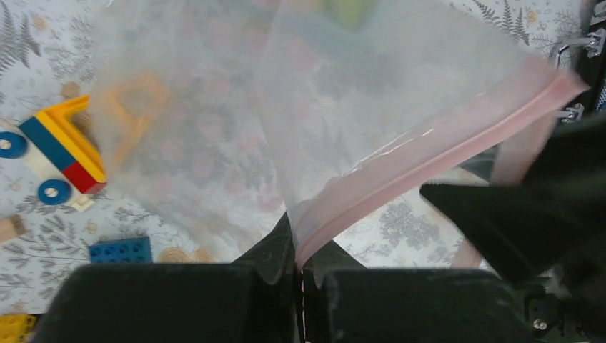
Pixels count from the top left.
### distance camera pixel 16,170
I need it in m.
0.36m.

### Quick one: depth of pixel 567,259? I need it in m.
0.15m.

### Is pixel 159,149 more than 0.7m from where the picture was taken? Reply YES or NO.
NO.

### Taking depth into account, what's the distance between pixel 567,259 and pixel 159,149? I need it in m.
0.39m.

